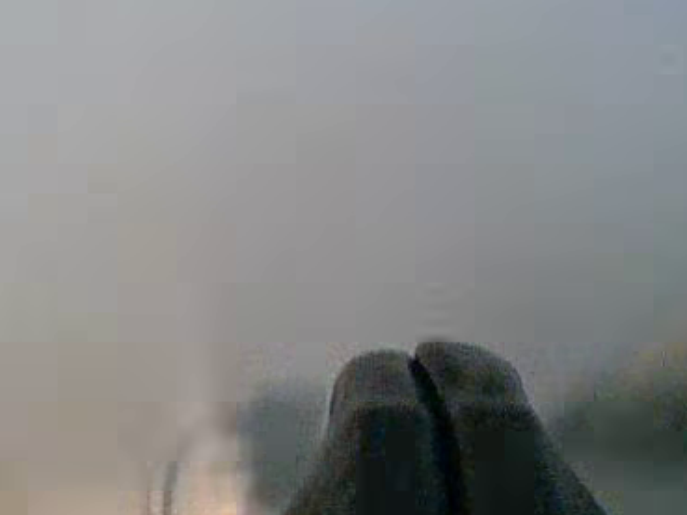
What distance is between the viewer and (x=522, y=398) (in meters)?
0.080

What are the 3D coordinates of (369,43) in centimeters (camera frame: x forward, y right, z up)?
(25.2, 0.9, 6.9)

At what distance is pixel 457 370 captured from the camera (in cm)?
8.1

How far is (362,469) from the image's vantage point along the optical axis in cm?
6.6

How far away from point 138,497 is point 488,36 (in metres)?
0.558

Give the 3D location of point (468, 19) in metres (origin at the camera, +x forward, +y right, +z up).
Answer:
(0.249, 0.040, 0.076)

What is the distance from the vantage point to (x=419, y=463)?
0.067m

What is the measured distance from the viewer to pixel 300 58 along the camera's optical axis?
25.4 centimetres

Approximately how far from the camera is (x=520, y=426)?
2.82 inches

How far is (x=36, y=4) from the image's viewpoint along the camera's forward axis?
0.222 metres

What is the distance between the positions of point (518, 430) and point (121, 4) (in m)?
0.196

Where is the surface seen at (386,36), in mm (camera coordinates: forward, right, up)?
(250, 14, 71)

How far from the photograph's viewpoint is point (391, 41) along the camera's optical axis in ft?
0.828

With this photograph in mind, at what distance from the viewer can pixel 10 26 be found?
22.8 centimetres
